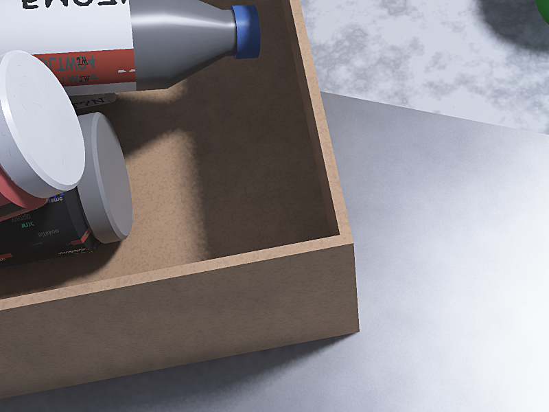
Between the point at [302, 345] and the point at [382, 69], the one that lies farther from the camera is the point at [382, 69].
Between the point at [84, 364] and the point at [8, 130], the one that lies farther from the camera is the point at [84, 364].
Between the point at [207, 365] and the point at [202, 75], the one that lies farther from the camera is the point at [202, 75].
From the lens, the point at [116, 117] is about 529 millimetres away.
distance from the point at [302, 345] to the point at [84, 364] is roughly 118 millimetres
